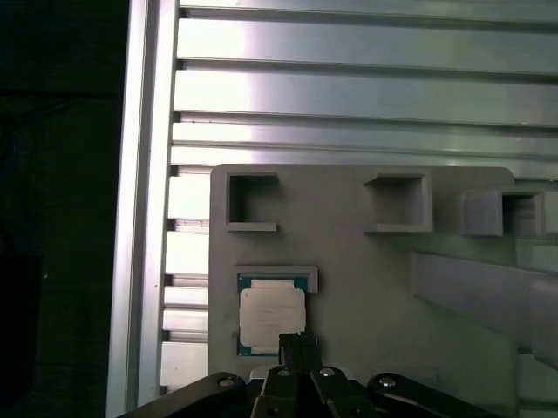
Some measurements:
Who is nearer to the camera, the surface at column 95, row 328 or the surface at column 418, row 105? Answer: The closer one is the surface at column 418, row 105.
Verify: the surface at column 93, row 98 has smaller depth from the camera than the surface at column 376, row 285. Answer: No.
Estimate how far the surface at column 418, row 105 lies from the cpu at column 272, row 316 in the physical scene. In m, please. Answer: They're about 0.186 meters apart.
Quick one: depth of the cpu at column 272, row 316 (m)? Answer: I'd estimate 0.228 meters.
